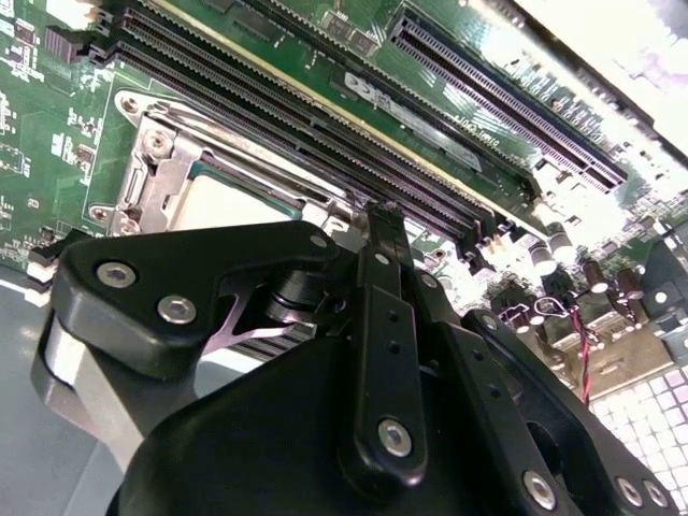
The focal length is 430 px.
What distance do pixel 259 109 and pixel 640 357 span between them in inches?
6.83

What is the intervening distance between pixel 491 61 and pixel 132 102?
113 mm

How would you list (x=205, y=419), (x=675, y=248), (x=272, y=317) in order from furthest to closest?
(x=675, y=248)
(x=272, y=317)
(x=205, y=419)

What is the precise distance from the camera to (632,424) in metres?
0.163

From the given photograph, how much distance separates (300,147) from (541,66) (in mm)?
77

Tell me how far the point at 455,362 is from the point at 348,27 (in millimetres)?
94

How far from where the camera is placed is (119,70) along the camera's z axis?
13.1 centimetres

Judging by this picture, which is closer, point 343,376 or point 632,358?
point 343,376

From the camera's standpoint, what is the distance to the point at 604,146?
0.452 ft

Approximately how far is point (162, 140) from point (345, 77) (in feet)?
0.220

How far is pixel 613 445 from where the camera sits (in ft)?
0.293

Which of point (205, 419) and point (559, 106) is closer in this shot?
point (205, 419)

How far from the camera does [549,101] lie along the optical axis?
0.129 m

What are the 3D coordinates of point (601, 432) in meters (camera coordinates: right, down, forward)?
(0.056, 0.039, 0.092)

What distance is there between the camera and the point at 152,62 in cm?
12.3

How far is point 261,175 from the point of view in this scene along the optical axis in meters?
0.151

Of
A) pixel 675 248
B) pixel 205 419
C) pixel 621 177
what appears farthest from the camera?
pixel 675 248

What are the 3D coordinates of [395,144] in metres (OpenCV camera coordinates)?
(0.013, -0.028, 0.106)

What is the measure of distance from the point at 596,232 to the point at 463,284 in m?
0.055

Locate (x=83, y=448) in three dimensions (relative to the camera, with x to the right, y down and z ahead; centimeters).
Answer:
(-10.9, 8.1, 17.6)

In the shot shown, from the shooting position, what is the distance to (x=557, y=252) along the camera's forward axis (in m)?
0.161

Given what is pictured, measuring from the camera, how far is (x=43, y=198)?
0.170 metres
